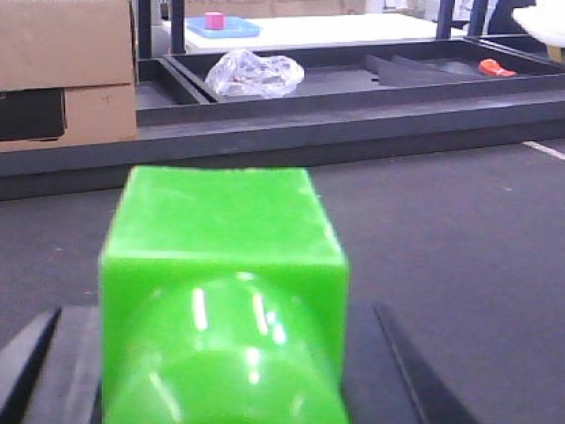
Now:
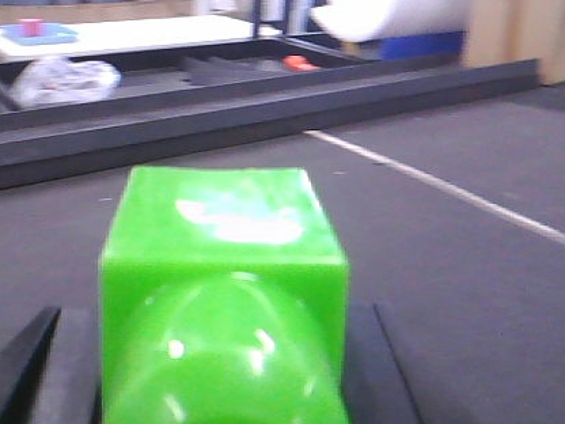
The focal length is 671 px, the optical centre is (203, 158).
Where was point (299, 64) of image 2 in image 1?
[495, 69]
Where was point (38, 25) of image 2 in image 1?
[222, 18]
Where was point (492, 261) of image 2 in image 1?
out of view
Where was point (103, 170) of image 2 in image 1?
[310, 165]
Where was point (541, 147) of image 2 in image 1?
out of view
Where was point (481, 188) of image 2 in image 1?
out of view
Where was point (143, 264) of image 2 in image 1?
moved
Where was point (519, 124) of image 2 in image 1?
out of view
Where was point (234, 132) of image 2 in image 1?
[443, 136]
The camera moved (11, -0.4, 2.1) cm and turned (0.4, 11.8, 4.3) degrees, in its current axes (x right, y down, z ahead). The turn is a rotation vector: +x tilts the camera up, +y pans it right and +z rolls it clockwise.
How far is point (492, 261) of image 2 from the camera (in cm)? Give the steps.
Match in image 1: out of view, so can't triangulate
Depth by eye ≈ 85.7 cm
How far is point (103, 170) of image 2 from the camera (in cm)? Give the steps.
Match in image 1: (310, 165)
Lens distortion: small
Without the rotation = (310, 165) rotated by (-0.4, -11.8, -4.3) degrees = (171, 167)
Disparity in x = 171 - 103 = 68 px
Pixels from centre = 171 - 203 = -32 px
Depth = (focal length * move right - pixels from centre * move ahead) / disparity = (671 * 11 - (-32) * 2.1) / 68 = (7381 - (-67.2)) / 68 = 7448.2 / 68 = 109.5 cm
